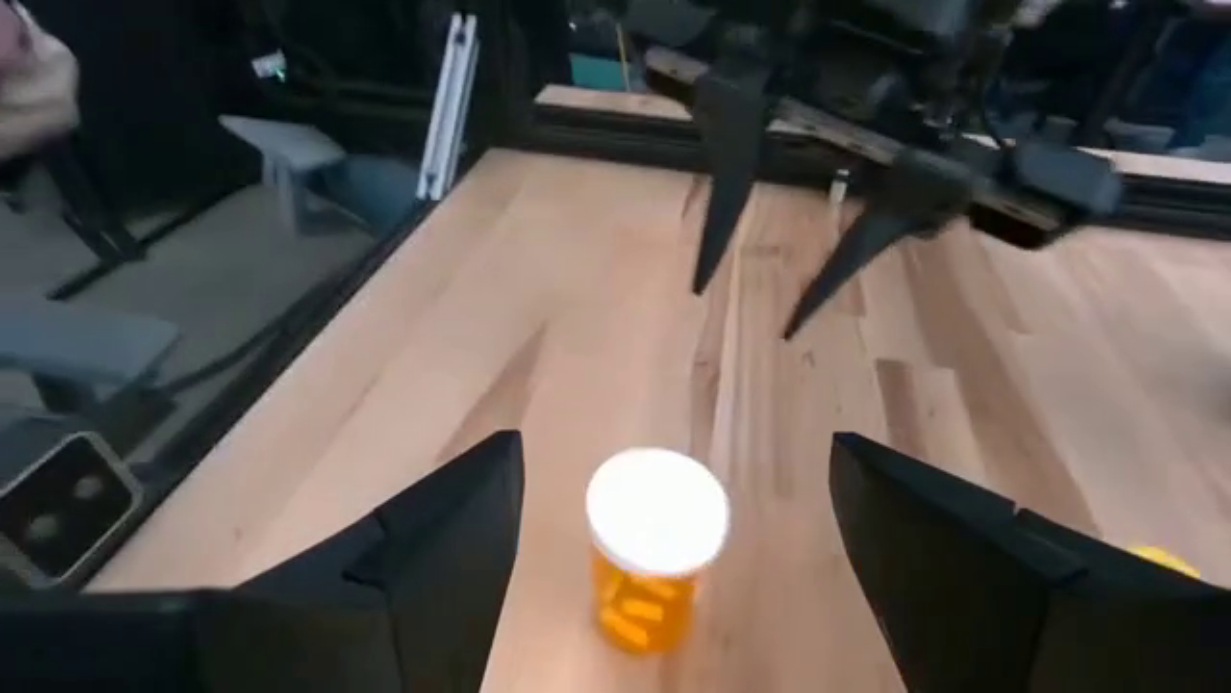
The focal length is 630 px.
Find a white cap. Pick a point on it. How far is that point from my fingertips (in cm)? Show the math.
Where the fingertips would meet: pixel (687, 454), depth ≈ 10.9 cm
White cap: pixel (656, 497), depth ≈ 20.1 cm
Ahead = object depth − fingertip depth = 20.1 − 10.9 = 9.2 cm
Right of the fingertips ≈ -0.1 cm
Down from the fingertips ≈ 3.0 cm
Straight-line distance = √(ahead² + right² + down²) = √(9.2² + (-0.1)² + 3.0²) = 9.7 cm
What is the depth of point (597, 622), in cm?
23.5
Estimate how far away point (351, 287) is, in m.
0.394
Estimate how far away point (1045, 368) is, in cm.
36.3
